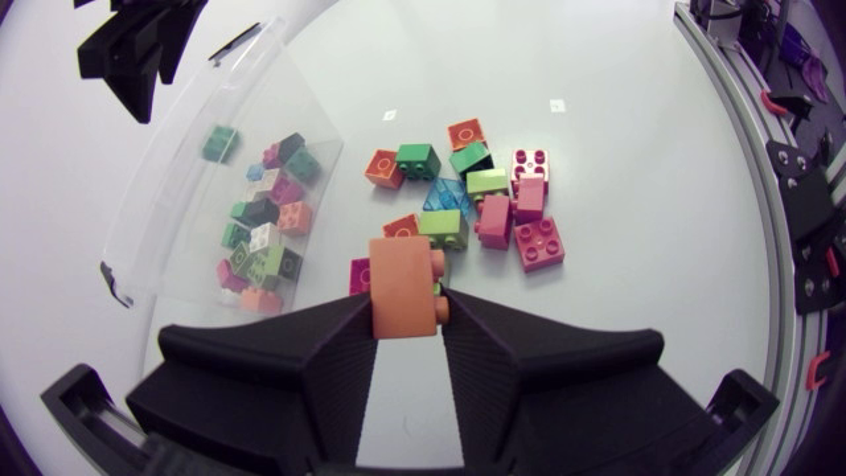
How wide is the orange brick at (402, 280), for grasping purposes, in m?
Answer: 0.018 m
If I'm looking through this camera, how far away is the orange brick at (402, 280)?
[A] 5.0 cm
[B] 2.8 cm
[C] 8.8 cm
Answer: [C]
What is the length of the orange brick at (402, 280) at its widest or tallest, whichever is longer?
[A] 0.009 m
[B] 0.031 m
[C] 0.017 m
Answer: [B]
